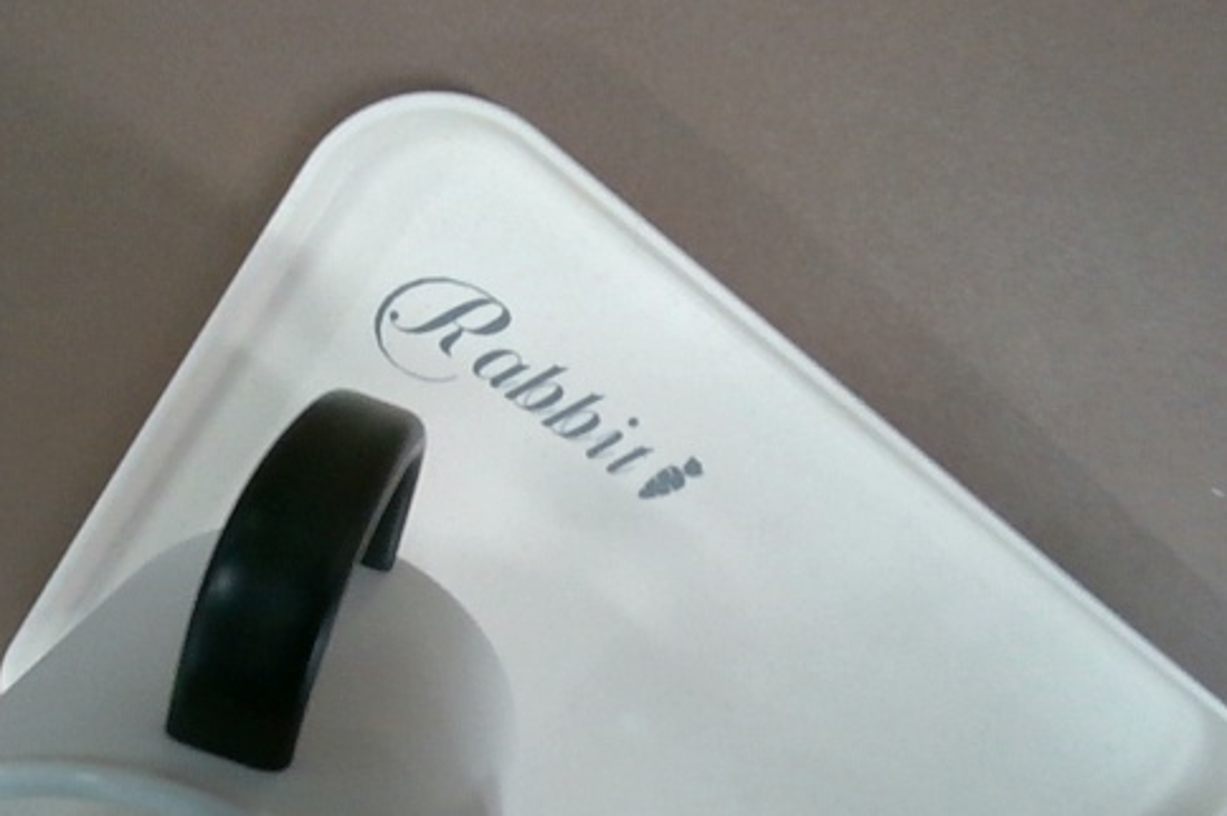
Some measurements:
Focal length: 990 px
Q1. Cutting the print down the middle and keeping only the right piece, would you still have most of the tray near column 845, row 753?
A1. Yes

Q2. Would panning the wrist camera slightly right bring the tray near column 845, row 753 nearer the image centre?
A2. Yes

Q3. Stitching this image onto the left end of a panorama, would the black handle near column 323, row 508 sit nearer the stitch line than the far edge?
A3. No

